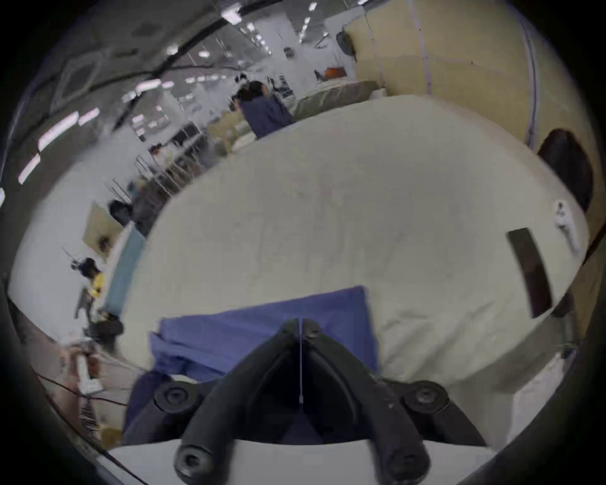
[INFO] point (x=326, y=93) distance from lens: 1.425 meters.
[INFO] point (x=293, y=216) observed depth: 0.441 meters.
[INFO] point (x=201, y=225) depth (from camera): 0.679 meters.
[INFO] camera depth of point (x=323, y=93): 1.427 meters.
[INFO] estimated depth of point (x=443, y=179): 0.305 meters.
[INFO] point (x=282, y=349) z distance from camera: 0.076 meters.
